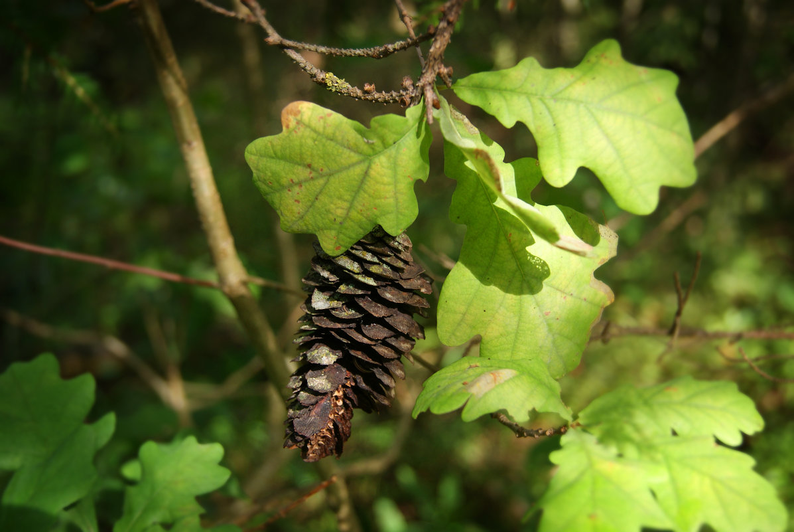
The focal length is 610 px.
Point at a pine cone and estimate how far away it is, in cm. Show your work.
Pixel: (353, 339)
Endpoints: (306, 461), (391, 236)
Span in pixels = √((391 - 306)² + (461 - 236)²) = 241 px
Physical span ≈ 9.3 cm
Distance from the camera = focal length · physical span / span in pixels = 610 · 9.3 / 241 = 23.5 cm
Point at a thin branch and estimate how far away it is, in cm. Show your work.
Pixel: (351, 51)
Endpoints: (267, 43), (431, 36)
Span in pixels = √((431 - 267)² + (43 - 36)²) = 164 px
Physical span ≈ 5.9 cm
Distance from the camera = focal length · physical span / span in pixels = 610 · 5.9 / 164 = 21.9 cm
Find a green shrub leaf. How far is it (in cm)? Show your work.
Pixel: (521, 271)
Endpoints: (450, 142), (561, 374)
Span in pixels = √((561 - 450)² + (374 - 142)²) = 257 px
Physical span ≈ 9.9 cm
Distance from the camera = focal length · physical span / span in pixels = 610 · 9.9 / 257 = 23.5 cm
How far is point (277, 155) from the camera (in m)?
0.220
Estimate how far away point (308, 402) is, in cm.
22.5
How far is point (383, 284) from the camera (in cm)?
23.7
